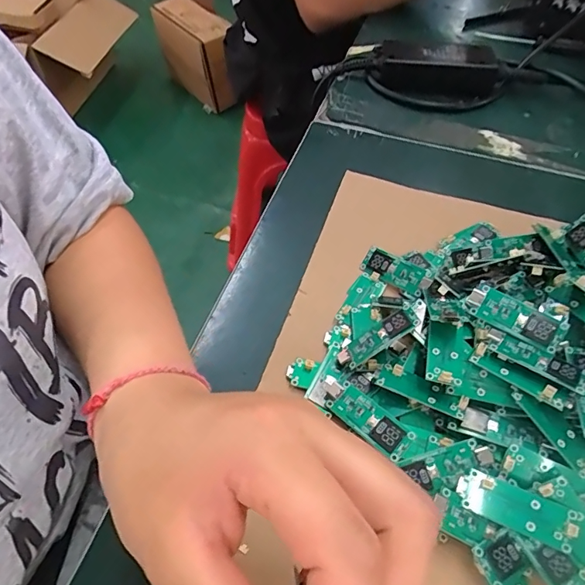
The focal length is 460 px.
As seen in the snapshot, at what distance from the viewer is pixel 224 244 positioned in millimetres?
1271

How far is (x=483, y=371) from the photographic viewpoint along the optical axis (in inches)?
9.66

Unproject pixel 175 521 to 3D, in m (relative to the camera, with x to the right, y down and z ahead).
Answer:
(-0.032, 0.063, 0.125)

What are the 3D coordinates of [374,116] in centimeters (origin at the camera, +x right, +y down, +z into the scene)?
(7.9, -17.1, 44.3)

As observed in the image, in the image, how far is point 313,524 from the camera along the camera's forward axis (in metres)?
0.109

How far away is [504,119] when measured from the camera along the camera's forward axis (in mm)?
437

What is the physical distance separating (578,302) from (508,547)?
134mm

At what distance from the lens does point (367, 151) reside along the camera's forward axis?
42.4cm

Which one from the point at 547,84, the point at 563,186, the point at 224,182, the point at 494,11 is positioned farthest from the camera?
the point at 224,182

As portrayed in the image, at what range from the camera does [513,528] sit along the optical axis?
0.212 meters

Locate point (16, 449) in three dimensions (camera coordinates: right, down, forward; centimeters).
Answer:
(-11.6, 6.6, 19.2)

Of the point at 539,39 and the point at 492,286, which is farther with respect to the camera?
the point at 539,39

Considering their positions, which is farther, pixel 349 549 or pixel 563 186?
pixel 563 186

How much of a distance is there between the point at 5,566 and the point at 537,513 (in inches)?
9.21

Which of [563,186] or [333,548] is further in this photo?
[563,186]

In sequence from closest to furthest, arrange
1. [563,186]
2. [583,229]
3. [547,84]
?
[583,229] → [563,186] → [547,84]

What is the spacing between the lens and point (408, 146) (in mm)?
419

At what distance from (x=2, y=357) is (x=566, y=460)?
25.9 cm

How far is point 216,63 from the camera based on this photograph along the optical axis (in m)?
1.451

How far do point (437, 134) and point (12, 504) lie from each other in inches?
16.53

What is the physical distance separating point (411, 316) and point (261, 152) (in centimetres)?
77.1

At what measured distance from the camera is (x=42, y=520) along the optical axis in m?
0.207

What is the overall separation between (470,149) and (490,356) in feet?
0.788
